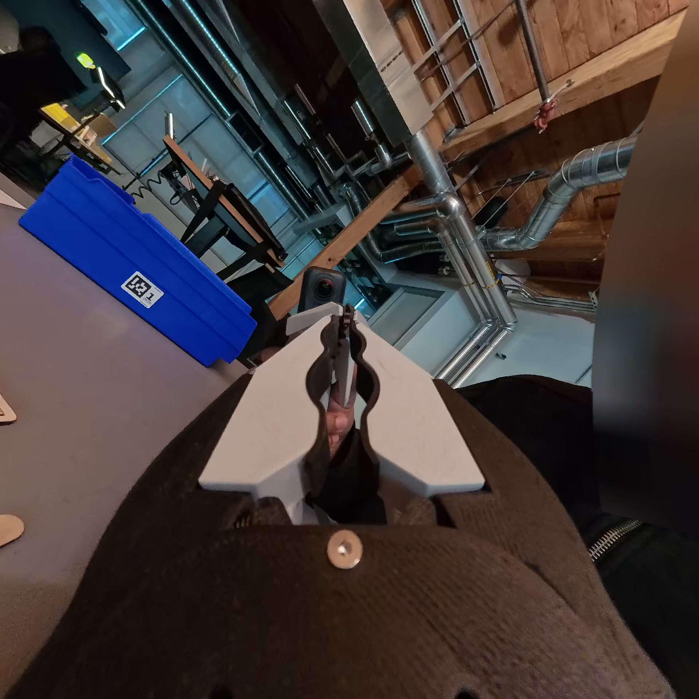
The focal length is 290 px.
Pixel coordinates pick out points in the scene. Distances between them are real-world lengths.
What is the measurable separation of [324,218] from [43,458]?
4948 millimetres

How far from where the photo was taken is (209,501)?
0.199ft

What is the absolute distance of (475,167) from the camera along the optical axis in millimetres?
2749

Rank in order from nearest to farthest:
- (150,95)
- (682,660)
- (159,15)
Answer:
(682,660), (159,15), (150,95)

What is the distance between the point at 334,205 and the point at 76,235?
190.95 inches

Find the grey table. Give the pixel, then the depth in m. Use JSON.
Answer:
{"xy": [75, 378], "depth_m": 0.212}

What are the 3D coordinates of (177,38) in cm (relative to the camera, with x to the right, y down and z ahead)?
(-250.0, -452.2, 426.3)

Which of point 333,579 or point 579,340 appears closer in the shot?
point 333,579

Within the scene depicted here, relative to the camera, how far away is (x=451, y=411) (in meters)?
0.083

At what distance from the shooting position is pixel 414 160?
260.7 cm

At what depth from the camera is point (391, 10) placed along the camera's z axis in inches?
95.29

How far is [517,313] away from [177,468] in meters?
3.697

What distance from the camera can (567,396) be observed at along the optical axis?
1.036 feet

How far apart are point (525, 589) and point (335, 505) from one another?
321 millimetres

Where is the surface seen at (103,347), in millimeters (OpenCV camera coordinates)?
(-227, -2, 271)

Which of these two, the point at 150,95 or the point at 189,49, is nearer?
the point at 189,49

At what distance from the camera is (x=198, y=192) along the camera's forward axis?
1471 mm

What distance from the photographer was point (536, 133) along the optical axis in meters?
2.377
